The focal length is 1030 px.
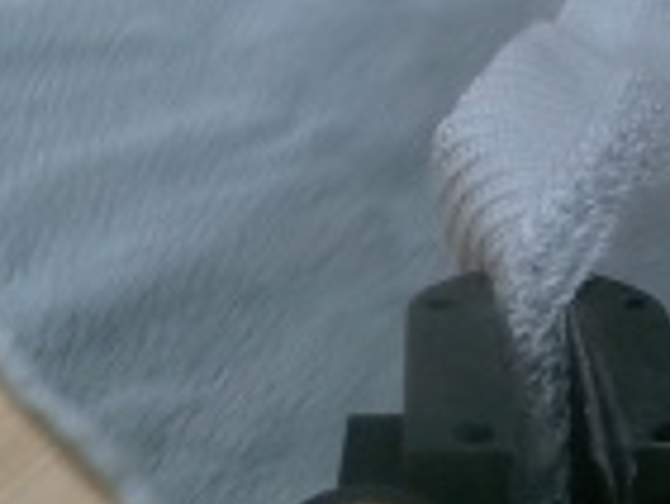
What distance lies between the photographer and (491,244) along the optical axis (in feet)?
0.513

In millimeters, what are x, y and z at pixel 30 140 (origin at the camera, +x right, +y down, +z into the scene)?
(-81, -30, 285)

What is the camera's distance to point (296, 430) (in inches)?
9.27

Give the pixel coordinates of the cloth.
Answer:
[610, 83]

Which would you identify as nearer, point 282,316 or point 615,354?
point 615,354

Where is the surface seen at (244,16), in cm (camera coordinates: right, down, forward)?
(-3.0, -8.1, 36.2)

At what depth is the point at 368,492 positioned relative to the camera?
0.250 ft

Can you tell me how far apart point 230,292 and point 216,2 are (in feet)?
0.463

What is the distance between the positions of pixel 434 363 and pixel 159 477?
137mm

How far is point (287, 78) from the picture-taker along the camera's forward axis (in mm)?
341

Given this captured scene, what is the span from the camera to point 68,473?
21.4cm

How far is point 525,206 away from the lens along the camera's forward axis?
0.515 ft

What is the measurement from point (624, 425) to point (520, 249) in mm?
65

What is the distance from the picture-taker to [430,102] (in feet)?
1.156

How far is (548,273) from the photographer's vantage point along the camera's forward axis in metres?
0.138

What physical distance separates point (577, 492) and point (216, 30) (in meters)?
0.280

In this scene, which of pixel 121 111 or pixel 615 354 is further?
pixel 121 111

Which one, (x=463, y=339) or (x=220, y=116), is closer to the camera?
(x=463, y=339)
